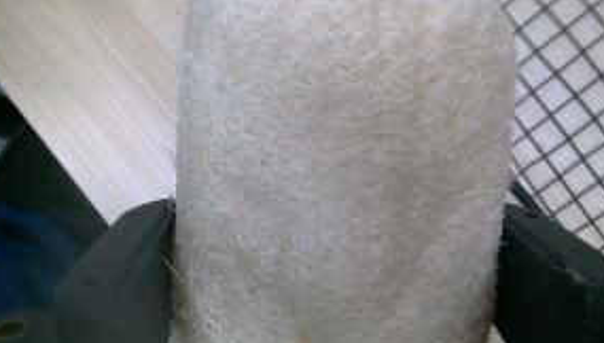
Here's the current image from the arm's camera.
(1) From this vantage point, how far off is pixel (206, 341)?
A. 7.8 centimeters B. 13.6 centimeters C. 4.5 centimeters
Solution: A.
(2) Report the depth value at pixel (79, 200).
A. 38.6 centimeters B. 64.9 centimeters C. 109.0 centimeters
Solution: A.
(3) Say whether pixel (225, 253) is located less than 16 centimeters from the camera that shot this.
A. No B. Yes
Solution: B.
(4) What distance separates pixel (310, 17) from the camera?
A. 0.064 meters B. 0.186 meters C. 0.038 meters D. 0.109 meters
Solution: A.
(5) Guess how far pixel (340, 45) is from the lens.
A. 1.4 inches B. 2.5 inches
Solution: B.
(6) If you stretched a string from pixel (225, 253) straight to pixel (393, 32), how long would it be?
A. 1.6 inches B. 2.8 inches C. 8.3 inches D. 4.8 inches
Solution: A.
